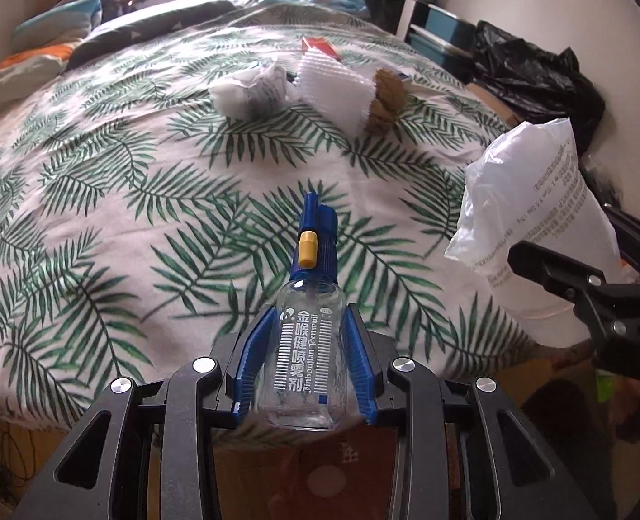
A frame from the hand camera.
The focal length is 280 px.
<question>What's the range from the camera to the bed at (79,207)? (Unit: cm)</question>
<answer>about 18.6 cm</answer>
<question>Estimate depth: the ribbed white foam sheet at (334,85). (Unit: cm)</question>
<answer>about 24.9 cm</answer>
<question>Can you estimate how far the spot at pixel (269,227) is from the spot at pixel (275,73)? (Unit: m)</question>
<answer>about 0.179 m</answer>
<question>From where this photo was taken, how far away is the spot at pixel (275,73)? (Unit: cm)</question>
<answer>about 24.4 cm</answer>
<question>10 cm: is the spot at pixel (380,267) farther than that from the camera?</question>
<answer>yes</answer>
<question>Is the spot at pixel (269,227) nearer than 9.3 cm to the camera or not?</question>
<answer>no</answer>
